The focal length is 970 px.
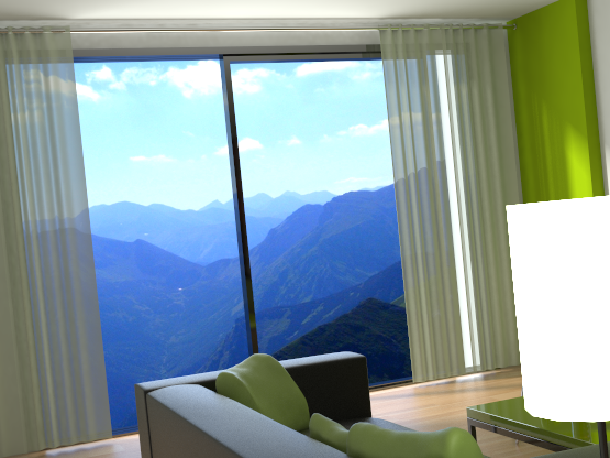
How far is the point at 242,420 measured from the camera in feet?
10.5

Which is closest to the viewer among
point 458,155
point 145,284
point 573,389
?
point 573,389

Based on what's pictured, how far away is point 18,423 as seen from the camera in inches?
238

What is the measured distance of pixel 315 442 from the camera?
2789 mm

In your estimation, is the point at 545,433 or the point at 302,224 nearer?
the point at 545,433

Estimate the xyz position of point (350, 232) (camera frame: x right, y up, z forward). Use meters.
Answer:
(0.61, -0.05, 13.03)

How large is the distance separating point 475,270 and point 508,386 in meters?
0.97

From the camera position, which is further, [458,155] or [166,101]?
[166,101]

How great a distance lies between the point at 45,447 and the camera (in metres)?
6.12

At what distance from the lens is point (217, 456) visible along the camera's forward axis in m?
3.02

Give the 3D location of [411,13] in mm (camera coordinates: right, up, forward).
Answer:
(750, 1511, 6826)

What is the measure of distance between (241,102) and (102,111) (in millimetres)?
1765

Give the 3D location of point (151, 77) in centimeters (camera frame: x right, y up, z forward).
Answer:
(-196, 194, 1277)

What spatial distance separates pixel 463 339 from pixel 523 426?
3.19 meters

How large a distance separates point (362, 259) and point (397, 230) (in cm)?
61

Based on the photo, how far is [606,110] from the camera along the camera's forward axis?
6.53 m

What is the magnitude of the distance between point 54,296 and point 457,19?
3461 mm

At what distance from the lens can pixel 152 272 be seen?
1271 centimetres

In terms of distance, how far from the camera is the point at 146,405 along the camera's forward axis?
13.5 feet

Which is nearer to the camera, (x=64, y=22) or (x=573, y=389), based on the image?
(x=573, y=389)

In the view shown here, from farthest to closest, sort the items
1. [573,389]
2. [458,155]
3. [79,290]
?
[458,155], [79,290], [573,389]

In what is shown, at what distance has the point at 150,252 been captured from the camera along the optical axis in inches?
500

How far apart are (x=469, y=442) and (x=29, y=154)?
445cm
